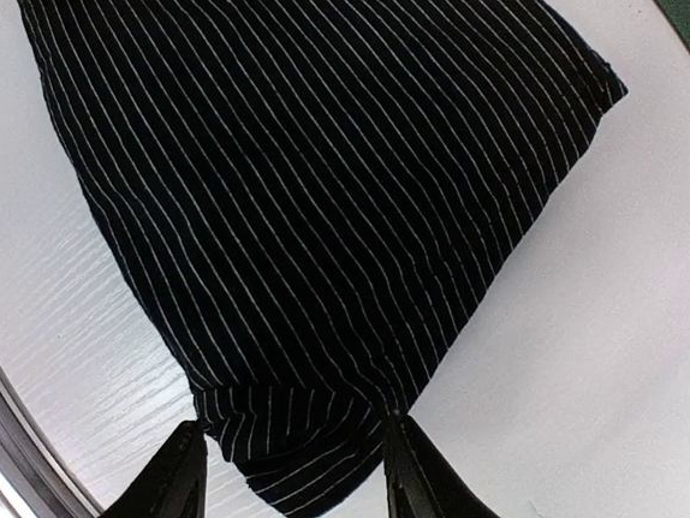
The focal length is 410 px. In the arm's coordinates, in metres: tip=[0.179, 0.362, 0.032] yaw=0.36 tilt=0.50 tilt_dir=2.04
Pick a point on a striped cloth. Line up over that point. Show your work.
Striped cloth: at (317, 134)
Going straight down, the gripper lands at: (299, 403)
Gap right in the picture: about 0.007 m
Gap up in the picture: about 0.083 m
Picture right, in the arm's axes = (cos(yaw), sin(yaw)) = (cos(0.36), sin(0.36)) = (0.936, 0.352)
Picture up, in the arm's axes = (-sin(yaw), cos(yaw)) = (-0.352, 0.936)
Move = gap right * picture right + gap up * picture up = 0.007 * (0.936, 0.352) + 0.083 * (-0.352, 0.936) = (-0.023, 0.080) m
New position = tip + move = (0.179, 0.362) + (-0.023, 0.080) = (0.156, 0.442) m
Length of the move = sqrt((-0.023)^2 + 0.080^2) = 0.083 m
Lined up before the move (within 0.02 m)? 0.083 >= 0.02, so no
